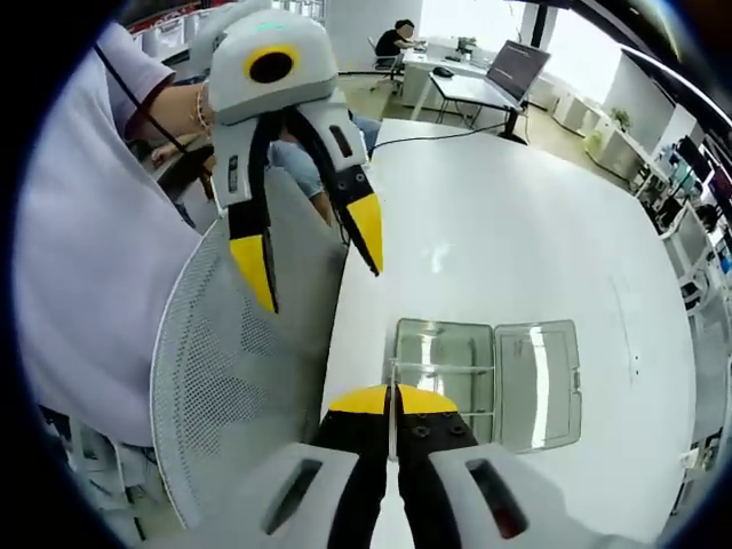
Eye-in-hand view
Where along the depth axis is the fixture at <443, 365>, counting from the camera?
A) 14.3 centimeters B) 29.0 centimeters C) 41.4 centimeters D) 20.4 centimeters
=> B
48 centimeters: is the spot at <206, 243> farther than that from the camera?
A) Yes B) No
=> B
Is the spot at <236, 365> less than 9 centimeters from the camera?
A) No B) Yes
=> A
